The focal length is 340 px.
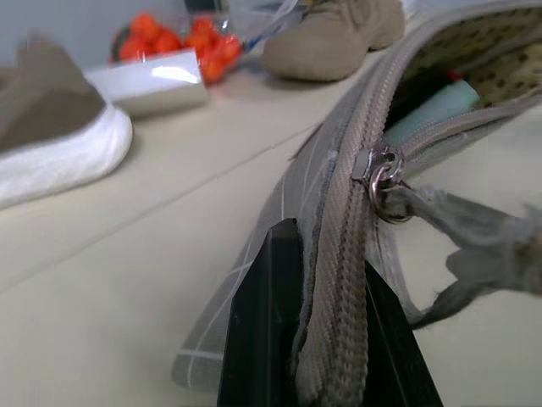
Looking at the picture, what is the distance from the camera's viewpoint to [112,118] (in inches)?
11.49

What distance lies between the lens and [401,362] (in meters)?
0.06

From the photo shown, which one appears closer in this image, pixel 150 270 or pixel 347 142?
pixel 347 142

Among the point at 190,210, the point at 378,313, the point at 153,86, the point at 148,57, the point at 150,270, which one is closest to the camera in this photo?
the point at 378,313

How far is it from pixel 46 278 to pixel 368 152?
0.684 feet

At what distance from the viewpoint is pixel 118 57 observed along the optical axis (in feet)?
1.34

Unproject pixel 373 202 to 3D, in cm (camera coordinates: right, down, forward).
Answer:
(2.2, -0.1, 7.0)

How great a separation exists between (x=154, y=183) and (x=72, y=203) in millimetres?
66

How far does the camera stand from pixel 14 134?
9.71 inches

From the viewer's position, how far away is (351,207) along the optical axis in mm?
68

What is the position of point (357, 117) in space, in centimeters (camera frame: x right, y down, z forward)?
(2.1, -2.1, 8.0)

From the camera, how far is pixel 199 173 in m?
0.27

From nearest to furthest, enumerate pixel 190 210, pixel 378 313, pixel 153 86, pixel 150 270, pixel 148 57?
pixel 378 313, pixel 150 270, pixel 190 210, pixel 153 86, pixel 148 57

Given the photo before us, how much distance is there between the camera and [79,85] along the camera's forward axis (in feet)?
0.88

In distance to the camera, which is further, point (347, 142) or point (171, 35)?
point (171, 35)

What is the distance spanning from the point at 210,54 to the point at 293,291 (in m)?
0.43

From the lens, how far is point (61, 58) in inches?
10.36

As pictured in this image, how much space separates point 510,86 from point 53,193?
31.5 centimetres

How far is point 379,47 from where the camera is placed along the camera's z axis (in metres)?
0.46

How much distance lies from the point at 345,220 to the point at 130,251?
0.573 feet

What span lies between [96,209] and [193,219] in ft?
0.28

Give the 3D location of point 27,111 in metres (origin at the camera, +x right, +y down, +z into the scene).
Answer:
(-0.180, -0.069, 0.246)

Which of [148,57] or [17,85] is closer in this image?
[17,85]
